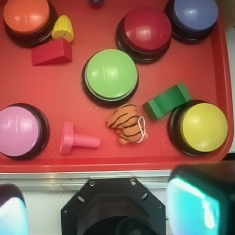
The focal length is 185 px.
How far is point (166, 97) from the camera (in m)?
0.267
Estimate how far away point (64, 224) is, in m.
0.256
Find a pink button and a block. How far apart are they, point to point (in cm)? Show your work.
Pink button: at (16, 131), depth ~ 24.6 cm
Block: at (54, 53), depth ~ 26.8 cm
Difference across the image ~ 12.3 cm
Depth difference = 26.8 - 24.6 = 2.2 cm
Straight-line distance = sqrt(difference across the image**2 + depth difference**2) = sqrt(12.3**2 + 2.2**2) = 12.5 cm
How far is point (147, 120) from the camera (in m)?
0.281
